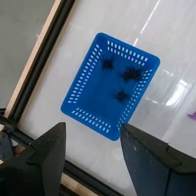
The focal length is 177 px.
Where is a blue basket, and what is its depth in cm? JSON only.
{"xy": [111, 86], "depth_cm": 34.4}
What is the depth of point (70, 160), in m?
0.374
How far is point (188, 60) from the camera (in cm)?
31.3
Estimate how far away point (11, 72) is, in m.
1.355
